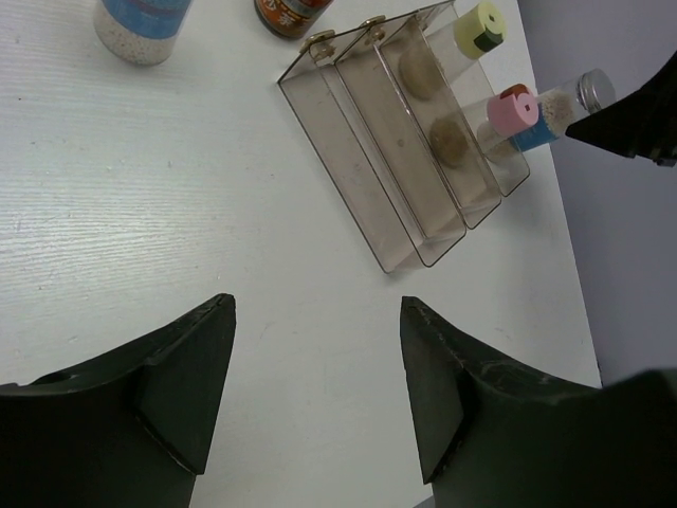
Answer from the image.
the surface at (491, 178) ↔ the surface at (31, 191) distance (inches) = 17.0
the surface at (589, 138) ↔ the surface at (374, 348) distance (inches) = 12.8
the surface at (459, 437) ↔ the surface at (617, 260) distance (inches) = 28.8
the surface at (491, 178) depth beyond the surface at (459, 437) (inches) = 15.3
